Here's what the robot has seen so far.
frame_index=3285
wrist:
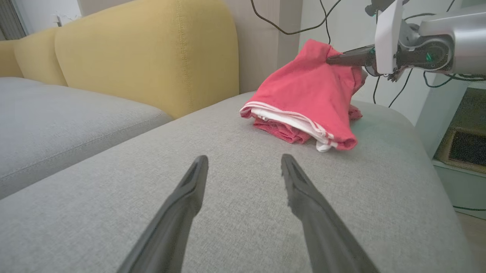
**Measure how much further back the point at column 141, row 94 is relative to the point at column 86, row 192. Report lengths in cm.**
47.6

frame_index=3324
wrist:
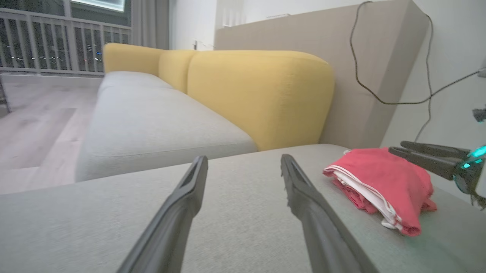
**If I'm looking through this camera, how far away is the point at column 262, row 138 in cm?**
73.9

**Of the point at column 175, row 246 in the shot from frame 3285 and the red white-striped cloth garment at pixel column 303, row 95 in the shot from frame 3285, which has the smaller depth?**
point at column 175, row 246 in the shot from frame 3285

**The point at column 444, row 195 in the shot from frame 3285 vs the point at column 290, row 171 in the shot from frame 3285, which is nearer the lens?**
point at column 290, row 171 in the shot from frame 3285

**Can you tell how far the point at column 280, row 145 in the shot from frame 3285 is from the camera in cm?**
27.4

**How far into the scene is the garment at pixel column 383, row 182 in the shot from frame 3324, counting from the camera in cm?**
33.5

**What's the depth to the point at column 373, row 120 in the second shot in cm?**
69.6

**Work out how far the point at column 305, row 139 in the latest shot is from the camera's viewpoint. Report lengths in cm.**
77.1

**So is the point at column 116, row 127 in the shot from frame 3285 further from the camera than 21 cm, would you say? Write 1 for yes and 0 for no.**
1

